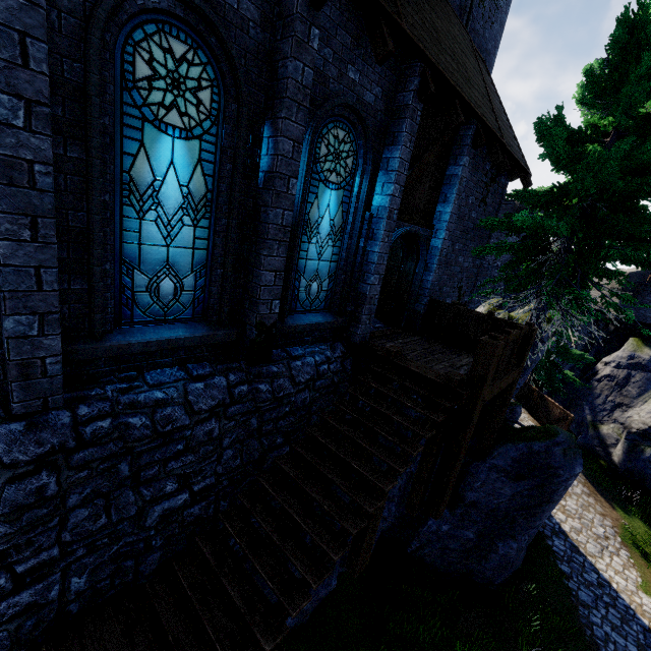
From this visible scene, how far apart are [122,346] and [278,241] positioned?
2.67m

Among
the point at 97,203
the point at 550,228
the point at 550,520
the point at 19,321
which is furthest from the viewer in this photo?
the point at 550,520

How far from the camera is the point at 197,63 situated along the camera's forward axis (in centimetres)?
407

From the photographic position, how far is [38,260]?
10.5ft

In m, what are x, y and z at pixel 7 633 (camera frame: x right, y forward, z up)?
(-3.65, 3.74, -3.53)

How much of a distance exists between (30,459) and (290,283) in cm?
425

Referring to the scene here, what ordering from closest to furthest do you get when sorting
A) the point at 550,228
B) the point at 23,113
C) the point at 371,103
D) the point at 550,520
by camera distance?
the point at 23,113
the point at 371,103
the point at 550,228
the point at 550,520

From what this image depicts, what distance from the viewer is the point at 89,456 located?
3.99 metres

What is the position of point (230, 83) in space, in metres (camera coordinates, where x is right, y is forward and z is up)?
(-1.27, 4.34, 3.22)

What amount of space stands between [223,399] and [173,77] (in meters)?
4.39

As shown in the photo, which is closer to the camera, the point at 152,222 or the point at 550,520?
the point at 152,222

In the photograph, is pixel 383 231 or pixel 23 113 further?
pixel 383 231

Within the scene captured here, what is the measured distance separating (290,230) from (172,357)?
2.91 meters

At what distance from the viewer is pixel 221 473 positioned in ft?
18.2

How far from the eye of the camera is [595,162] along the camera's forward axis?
8117mm

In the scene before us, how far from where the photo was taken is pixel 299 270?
252 inches

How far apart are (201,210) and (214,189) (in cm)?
35

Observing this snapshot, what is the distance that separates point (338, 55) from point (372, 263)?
3.75 meters

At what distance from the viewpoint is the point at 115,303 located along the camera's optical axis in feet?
14.0

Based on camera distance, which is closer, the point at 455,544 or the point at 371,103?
the point at 371,103

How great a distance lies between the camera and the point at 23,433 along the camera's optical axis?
353 cm

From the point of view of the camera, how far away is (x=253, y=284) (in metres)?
5.40

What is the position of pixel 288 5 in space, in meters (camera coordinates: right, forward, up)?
(-0.50, 4.34, 4.27)
